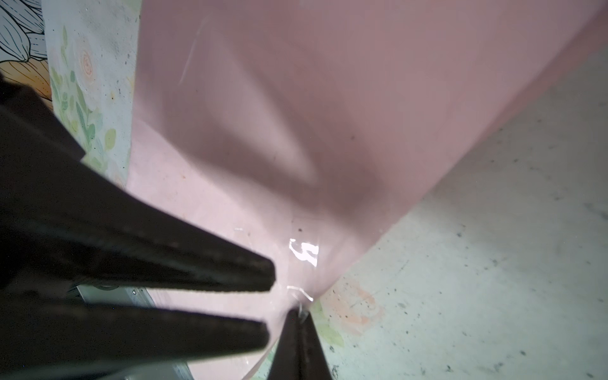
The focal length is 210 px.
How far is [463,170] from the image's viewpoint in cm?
10.9

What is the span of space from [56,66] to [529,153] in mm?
646

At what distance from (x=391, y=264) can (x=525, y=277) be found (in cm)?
6.3

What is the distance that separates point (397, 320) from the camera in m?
0.147

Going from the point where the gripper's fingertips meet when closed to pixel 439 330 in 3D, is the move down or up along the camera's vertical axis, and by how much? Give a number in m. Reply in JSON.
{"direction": "down", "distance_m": 0.025}

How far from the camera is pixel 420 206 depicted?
4.87 inches

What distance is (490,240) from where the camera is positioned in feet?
0.360

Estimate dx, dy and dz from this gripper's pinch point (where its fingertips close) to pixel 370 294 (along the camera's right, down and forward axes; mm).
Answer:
(52, 12, 59)

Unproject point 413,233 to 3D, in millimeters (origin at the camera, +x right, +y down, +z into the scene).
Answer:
(70, 18, 129)

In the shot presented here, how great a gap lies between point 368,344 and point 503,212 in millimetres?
123

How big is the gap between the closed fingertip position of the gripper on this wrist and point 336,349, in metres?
0.114

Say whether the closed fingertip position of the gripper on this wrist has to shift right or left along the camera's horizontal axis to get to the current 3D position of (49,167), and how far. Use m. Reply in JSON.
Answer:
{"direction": "left", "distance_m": 0.045}

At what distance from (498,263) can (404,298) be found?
5.4 cm

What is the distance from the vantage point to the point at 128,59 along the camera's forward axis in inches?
10.03

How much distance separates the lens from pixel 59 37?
34.8 cm

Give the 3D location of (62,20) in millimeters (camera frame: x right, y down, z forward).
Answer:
(-361, -261, 327)

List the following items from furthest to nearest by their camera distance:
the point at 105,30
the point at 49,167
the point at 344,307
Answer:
1. the point at 105,30
2. the point at 344,307
3. the point at 49,167

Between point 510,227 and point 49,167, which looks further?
point 510,227

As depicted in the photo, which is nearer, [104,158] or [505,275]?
[505,275]

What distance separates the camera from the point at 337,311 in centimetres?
17.2

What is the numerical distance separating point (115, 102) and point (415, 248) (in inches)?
15.78

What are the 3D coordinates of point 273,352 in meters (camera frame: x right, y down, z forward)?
(-0.026, 0.148, 0.223)

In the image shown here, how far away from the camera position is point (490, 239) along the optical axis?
0.110 m

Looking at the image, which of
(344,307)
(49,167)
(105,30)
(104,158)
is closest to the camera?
(49,167)

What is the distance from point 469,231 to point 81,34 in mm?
506

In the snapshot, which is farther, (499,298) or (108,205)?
(499,298)

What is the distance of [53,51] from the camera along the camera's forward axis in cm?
37.7
